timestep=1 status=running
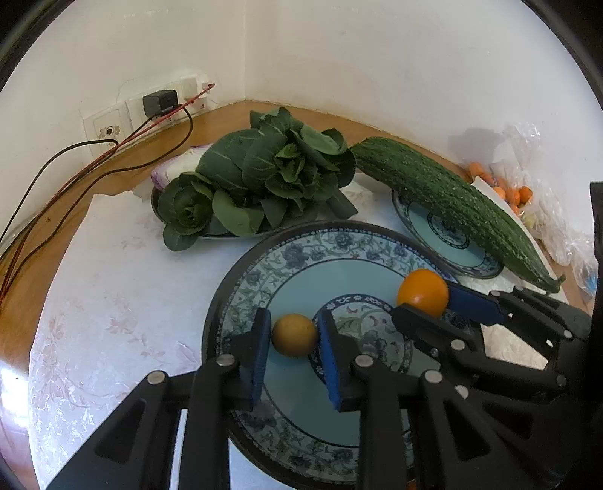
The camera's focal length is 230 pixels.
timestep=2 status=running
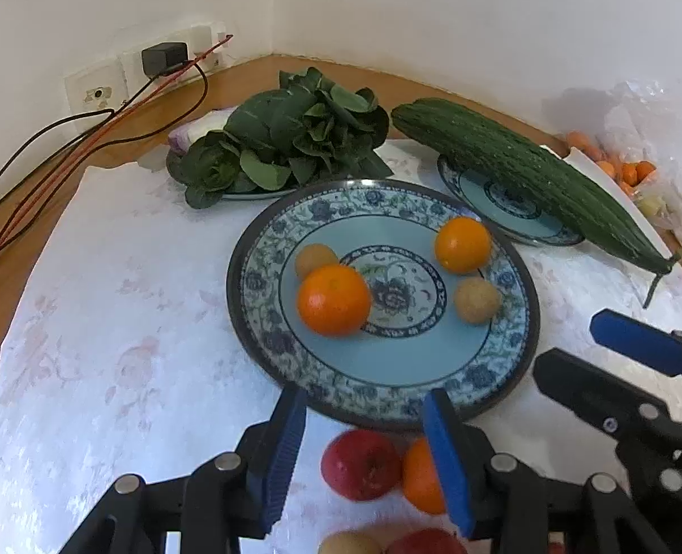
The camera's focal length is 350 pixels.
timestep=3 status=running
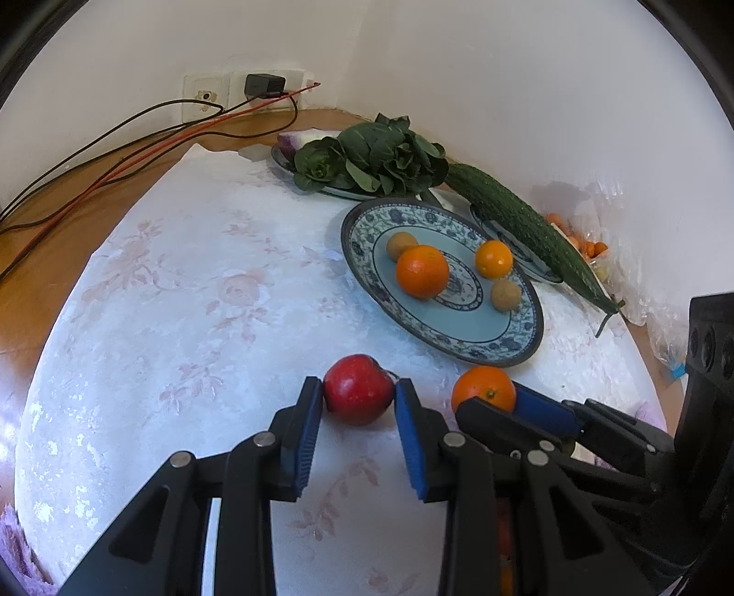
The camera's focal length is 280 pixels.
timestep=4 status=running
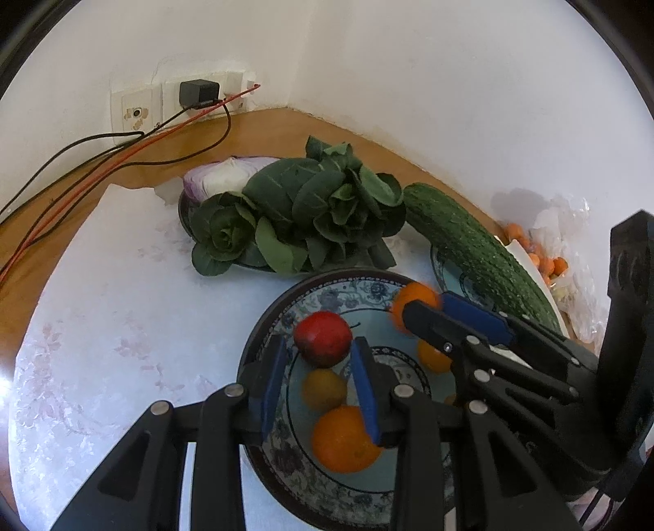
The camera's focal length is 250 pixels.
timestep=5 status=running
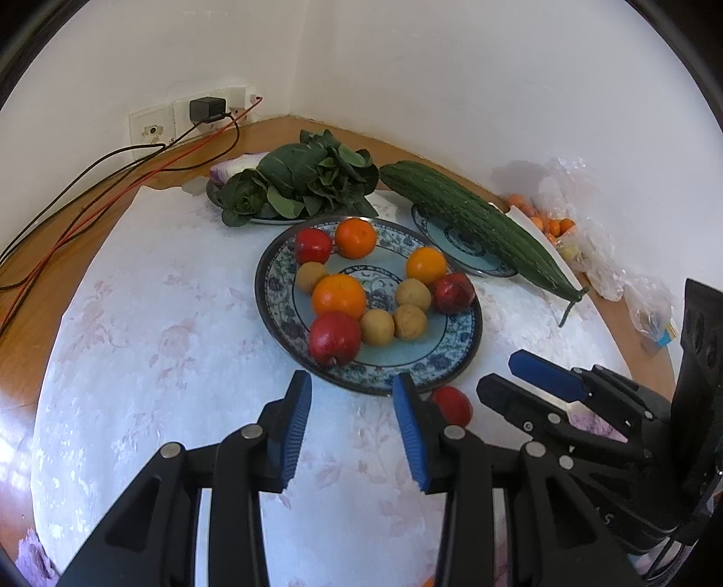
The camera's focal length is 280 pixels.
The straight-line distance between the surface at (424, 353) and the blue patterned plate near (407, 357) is 1.5 centimeters.
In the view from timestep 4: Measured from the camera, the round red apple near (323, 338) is 12.2 centimeters away.
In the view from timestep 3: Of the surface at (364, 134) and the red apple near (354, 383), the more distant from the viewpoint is the surface at (364, 134).
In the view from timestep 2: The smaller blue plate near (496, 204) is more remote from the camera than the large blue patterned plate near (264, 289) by 8.0 centimeters.
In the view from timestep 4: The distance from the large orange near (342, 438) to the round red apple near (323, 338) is 5.0 centimeters.
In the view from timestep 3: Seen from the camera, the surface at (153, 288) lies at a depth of 13.3 centimeters.
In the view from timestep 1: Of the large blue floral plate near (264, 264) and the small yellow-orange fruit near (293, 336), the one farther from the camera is the large blue floral plate.
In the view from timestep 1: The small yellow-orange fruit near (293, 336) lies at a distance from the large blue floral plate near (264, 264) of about 5.4 centimeters.
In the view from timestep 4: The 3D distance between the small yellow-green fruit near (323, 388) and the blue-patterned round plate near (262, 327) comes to 4.6 centimeters.
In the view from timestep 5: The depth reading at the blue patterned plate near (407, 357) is 18.4 centimeters.
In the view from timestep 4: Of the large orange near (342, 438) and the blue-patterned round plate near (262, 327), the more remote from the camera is the blue-patterned round plate.
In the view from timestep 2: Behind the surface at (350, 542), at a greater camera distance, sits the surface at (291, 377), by 4.7 centimeters.
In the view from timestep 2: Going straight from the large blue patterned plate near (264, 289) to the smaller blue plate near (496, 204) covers 20.0 centimeters.
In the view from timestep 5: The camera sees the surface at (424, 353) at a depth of 18.8 centimeters.
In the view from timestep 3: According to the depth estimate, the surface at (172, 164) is 23.7 centimeters from the camera.
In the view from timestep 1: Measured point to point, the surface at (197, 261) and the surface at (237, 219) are 4.6 centimeters apart.
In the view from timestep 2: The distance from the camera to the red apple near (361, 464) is 11.1 centimeters.
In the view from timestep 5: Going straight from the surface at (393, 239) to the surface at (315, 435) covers 18.9 centimeters.
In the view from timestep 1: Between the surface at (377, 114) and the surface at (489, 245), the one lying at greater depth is the surface at (377, 114).
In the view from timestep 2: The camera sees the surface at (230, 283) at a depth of 17.1 centimeters.
